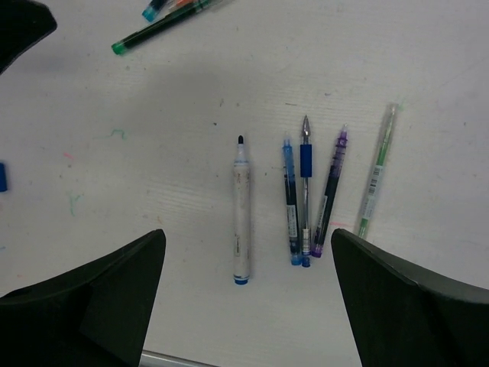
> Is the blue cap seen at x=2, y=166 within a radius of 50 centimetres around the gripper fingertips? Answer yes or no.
yes
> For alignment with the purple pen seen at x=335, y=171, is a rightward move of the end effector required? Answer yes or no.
yes
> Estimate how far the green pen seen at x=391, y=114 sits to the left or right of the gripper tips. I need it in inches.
4.8 right
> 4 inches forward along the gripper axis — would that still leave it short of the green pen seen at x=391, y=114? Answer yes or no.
yes
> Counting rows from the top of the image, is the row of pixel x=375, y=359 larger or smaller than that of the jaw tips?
larger
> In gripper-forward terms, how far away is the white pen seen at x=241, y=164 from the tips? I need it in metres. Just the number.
0.114
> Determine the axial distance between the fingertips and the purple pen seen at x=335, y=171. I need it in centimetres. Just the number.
9.7
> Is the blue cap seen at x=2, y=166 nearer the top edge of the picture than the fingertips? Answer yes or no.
yes
